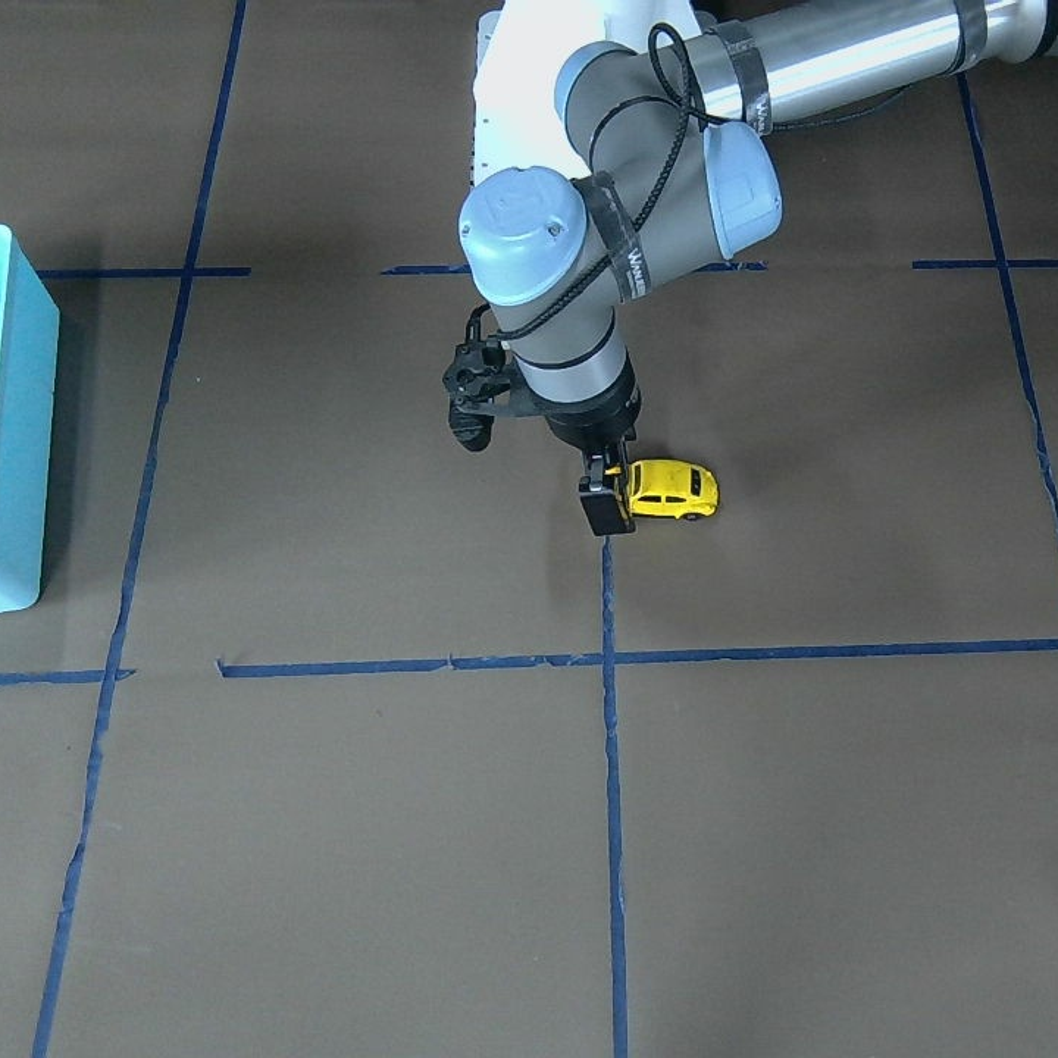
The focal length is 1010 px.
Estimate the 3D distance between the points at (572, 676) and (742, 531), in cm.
19.4
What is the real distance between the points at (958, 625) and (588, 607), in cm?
31.2
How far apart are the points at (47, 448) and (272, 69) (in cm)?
47.9
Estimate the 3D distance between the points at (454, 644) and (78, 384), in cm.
43.5
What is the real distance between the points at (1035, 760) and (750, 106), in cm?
54.6
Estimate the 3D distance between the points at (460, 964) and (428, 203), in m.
0.709
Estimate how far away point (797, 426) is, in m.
0.928
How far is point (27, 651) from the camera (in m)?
0.813
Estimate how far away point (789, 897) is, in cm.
76.2
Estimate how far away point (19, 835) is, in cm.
75.7
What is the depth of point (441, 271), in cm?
98.3
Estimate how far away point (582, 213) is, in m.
0.601
